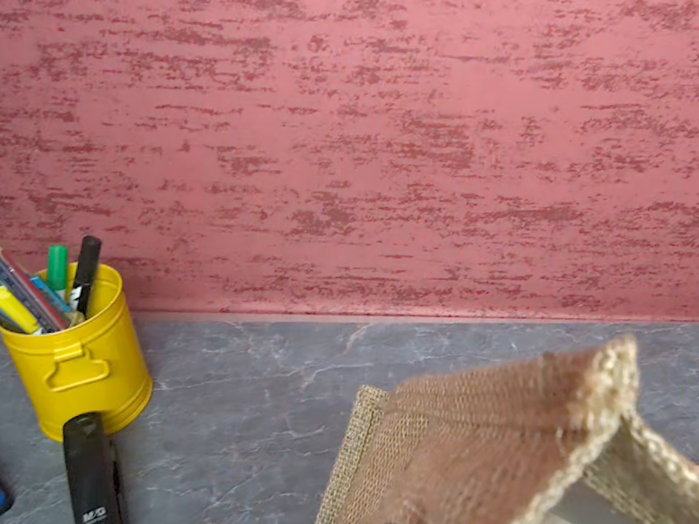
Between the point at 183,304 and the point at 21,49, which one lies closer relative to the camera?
the point at 21,49

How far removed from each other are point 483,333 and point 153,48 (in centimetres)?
42.4

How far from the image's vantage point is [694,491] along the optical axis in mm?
76

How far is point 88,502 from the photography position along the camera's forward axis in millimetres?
414

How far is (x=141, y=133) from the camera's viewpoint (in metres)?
0.553

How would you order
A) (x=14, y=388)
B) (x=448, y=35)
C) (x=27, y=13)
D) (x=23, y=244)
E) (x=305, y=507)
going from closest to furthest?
(x=305, y=507)
(x=448, y=35)
(x=27, y=13)
(x=14, y=388)
(x=23, y=244)

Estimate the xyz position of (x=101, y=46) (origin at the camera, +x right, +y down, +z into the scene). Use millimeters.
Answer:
(-218, -182, 513)

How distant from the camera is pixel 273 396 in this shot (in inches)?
21.01

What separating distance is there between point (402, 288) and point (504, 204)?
0.495 feet

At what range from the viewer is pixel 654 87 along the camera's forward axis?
468 millimetres

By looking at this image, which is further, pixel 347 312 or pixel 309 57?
pixel 347 312

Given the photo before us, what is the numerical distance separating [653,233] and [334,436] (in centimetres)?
39.8

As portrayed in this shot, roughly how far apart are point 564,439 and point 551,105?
0.476 metres

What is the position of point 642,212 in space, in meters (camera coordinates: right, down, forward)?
(0.320, -0.050, 0.538)

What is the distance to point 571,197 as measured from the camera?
21.15 inches

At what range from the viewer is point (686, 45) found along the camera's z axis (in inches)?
17.56

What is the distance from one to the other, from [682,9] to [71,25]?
21.39 inches

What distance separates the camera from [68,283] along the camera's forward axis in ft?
1.664

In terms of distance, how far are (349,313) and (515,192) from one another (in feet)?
0.754

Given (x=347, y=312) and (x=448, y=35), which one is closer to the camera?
(x=448, y=35)

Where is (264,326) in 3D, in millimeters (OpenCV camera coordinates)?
(-90, 67, 617)

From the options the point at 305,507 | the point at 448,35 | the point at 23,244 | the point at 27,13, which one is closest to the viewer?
the point at 305,507

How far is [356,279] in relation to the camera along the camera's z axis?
62.2 centimetres
